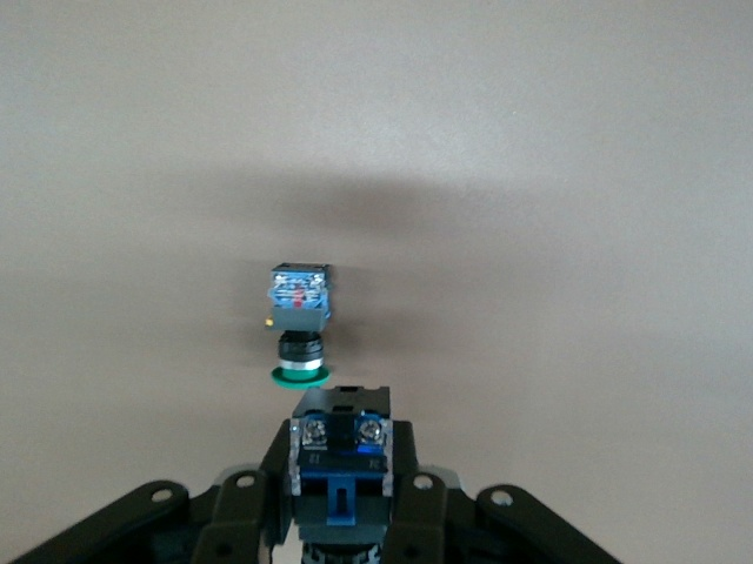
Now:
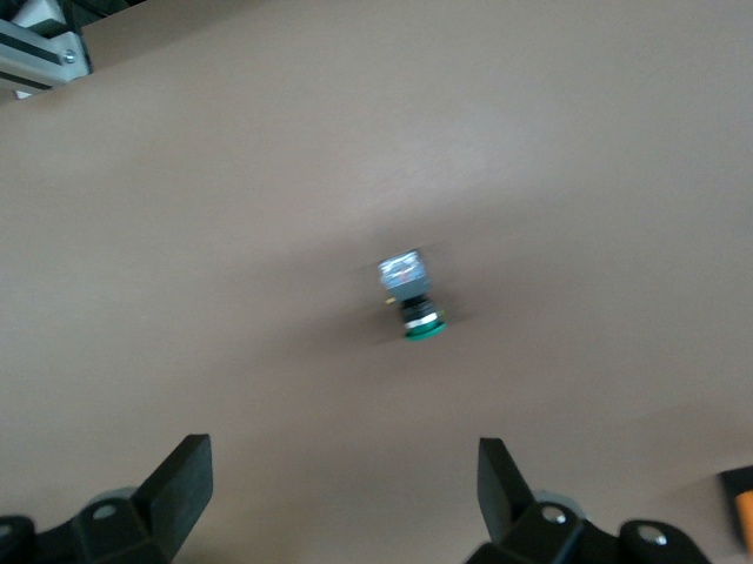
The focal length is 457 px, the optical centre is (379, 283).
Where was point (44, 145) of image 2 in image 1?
out of view
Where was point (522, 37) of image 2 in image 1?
[577, 49]
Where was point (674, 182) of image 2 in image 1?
[668, 311]
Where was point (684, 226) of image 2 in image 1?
[655, 364]
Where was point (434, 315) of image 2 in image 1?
[319, 363]
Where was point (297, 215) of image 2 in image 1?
[187, 157]
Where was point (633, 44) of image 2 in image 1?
[701, 123]
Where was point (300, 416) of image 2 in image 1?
[104, 416]
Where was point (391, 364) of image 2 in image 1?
[245, 395]
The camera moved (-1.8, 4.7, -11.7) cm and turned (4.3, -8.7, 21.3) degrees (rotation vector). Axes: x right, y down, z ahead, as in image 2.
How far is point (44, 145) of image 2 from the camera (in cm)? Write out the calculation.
In image 1: out of view, so can't triangulate
Estimated depth ≈ 43.8 cm
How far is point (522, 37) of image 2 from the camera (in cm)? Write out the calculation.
In image 1: (577, 49)
Lens distortion: small
Corrected for the turn = (577, 49) rotated by (-4.3, 8.7, -21.3) degrees = (555, 8)
Disparity in x = 555 - 522 = 33 px
Pixels from centre = 555 - 379 = 176 px
Depth = (focal length * move right - pixels from centre * move ahead) / disparity = (457 * (-1.8) - 176 * (-11.7)) / 33 = (-822.6 - (-2059.2)) / 33 = 1236.6 / 33 = 37.5 cm
